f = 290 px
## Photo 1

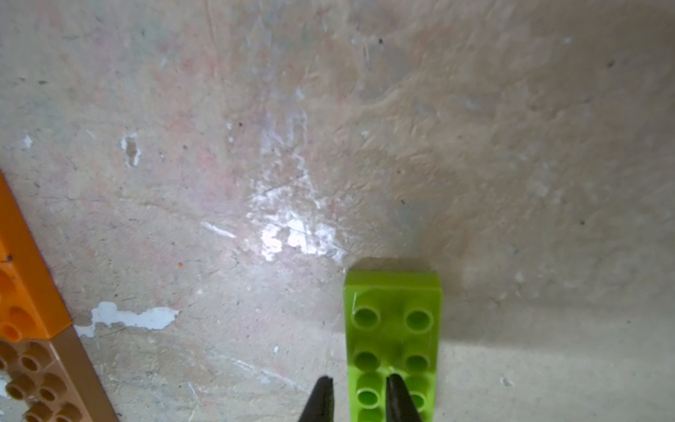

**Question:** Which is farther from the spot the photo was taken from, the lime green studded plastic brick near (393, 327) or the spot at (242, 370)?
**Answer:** spot at (242, 370)

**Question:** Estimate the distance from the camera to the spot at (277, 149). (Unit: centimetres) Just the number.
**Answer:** 9.4

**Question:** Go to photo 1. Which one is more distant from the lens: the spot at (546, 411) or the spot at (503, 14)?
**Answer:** spot at (546, 411)

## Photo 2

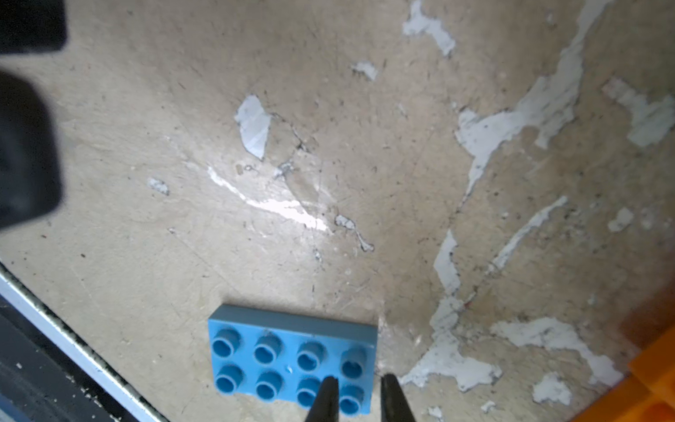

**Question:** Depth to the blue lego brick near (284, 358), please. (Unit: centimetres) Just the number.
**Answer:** 11.1

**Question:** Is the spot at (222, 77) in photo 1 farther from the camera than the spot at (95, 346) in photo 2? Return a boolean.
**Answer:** False

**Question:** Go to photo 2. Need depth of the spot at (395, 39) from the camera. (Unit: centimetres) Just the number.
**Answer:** 8.6

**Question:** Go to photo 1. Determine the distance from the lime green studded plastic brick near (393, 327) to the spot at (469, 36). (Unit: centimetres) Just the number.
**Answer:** 8.1

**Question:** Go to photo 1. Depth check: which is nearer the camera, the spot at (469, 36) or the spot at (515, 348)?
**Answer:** spot at (469, 36)

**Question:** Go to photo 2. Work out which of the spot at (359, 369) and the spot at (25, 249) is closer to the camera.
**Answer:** spot at (359, 369)

